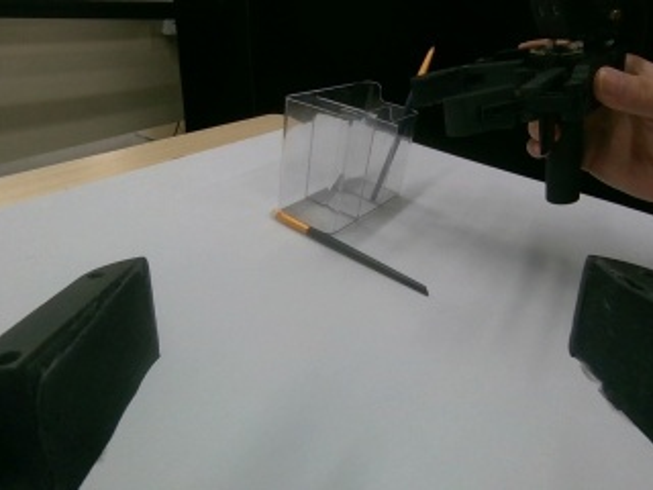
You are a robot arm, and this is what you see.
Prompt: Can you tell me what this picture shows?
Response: A clear plastic holder stands on a white-topped table with one dark, orange-ended stick inside it and another lying in front, while a hand holds a black gripper device nearby.

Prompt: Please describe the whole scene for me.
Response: A white surface with a light wooden edge fills most of the view, with a transparent divided holder near its far side and two dark sticks with orange ends, one in the holder and one lying in front of it. A hand at the right holds a black mechanical gripper, and two dark gripper fingers frame the bottom of the view. The background is mostly black, with a beige wall at the upper left.

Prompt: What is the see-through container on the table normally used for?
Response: Holding pens and pencils

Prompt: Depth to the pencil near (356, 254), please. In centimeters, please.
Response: around 34.3 centimeters

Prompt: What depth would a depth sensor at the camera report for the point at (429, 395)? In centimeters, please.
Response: around 24.0 centimeters

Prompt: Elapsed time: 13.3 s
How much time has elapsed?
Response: 13.3 s

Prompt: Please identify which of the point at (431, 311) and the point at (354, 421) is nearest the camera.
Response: the point at (354, 421)

